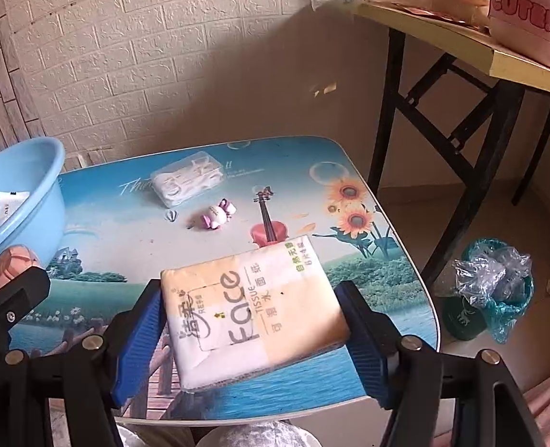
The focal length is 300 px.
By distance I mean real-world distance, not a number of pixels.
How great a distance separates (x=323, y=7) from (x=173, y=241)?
1.588 ft

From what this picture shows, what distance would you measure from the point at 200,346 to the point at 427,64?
859 millimetres

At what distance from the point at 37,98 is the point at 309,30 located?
0.85 meters

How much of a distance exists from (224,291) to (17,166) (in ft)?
1.32

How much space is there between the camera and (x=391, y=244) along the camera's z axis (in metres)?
0.27

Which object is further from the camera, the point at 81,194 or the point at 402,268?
the point at 81,194

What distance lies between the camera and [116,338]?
7.5cm

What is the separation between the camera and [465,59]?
7.89 inches

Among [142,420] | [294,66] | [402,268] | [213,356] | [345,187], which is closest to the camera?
[213,356]

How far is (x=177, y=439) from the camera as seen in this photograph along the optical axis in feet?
1.31

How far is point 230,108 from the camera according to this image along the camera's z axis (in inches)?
30.65

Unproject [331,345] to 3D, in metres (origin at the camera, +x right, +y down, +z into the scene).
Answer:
(0.021, 0.043, 0.097)

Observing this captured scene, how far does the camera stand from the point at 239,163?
381mm

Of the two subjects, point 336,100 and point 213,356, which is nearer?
point 213,356

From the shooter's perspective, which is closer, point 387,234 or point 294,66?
point 387,234

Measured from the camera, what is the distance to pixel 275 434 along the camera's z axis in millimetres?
218

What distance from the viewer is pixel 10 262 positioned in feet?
0.37

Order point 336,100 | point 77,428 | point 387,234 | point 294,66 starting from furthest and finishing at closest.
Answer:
point 336,100 > point 294,66 > point 387,234 > point 77,428

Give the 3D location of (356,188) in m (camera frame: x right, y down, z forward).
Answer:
(0.097, -0.040, 0.336)

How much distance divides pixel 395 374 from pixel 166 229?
0.889ft

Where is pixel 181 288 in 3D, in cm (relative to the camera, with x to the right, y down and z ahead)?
(-3.5, 2.5, 10.4)

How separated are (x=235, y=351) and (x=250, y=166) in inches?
12.09

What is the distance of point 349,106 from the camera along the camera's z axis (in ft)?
2.65
